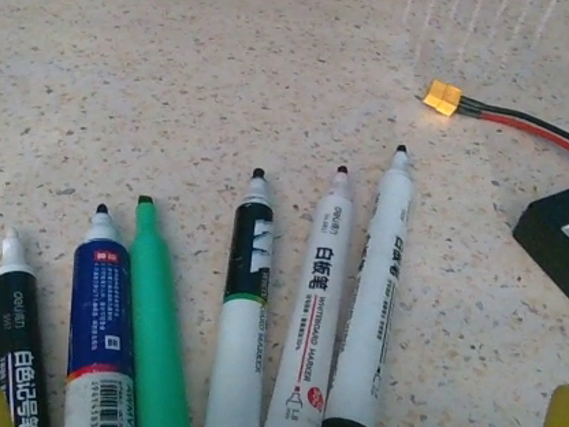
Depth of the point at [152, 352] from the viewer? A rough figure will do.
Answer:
6 in
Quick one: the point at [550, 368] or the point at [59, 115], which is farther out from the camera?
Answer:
The point at [59, 115]
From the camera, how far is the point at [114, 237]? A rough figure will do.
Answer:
8 in
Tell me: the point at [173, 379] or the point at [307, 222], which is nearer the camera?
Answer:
The point at [173, 379]
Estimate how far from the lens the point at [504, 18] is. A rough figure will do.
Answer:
14 in
